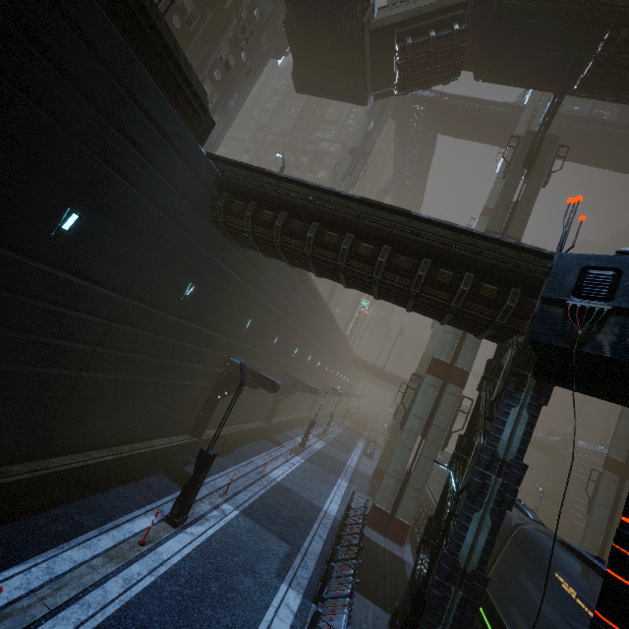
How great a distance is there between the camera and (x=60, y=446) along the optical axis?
1104 centimetres

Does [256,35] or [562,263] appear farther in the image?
[256,35]

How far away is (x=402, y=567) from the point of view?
14.7 meters

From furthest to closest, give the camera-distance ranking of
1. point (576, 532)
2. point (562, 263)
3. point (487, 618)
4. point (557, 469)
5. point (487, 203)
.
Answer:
1. point (557, 469)
2. point (576, 532)
3. point (487, 203)
4. point (487, 618)
5. point (562, 263)

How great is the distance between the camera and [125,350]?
39.3ft

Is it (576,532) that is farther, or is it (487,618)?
(576,532)

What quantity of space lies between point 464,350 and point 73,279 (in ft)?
61.6

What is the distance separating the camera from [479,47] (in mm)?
20844

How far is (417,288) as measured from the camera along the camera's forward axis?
1023 centimetres

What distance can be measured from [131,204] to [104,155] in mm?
1520

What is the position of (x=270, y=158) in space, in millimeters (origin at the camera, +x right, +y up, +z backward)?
(-8709, 31019, -62625)

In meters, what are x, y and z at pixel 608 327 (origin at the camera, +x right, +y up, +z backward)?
(3.26, -0.15, -3.48)

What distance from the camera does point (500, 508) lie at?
8383 mm

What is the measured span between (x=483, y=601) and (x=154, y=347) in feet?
51.3

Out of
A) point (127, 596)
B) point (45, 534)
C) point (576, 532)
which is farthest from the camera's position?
point (576, 532)

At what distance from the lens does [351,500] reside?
16703mm

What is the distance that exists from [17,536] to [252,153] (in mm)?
68045

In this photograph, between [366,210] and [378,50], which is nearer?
[366,210]

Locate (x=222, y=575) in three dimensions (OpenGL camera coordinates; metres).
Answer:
(-2.70, -7.66, -9.23)

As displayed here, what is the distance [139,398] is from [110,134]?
33.5 feet

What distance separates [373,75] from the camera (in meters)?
21.9

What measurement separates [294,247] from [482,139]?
4038 centimetres

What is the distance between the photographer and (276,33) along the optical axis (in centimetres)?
2806
